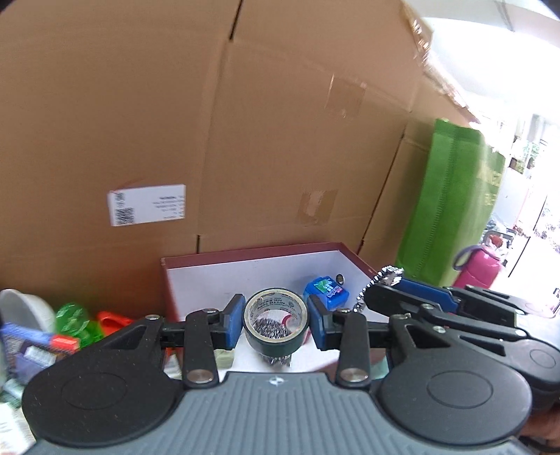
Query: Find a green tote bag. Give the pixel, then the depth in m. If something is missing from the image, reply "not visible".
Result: column 452, row 203, 0.37 meters
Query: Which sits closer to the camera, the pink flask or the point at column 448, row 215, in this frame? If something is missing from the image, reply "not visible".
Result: pink flask
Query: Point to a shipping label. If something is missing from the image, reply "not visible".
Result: column 147, row 204
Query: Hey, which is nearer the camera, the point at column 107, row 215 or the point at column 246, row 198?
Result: point at column 107, row 215
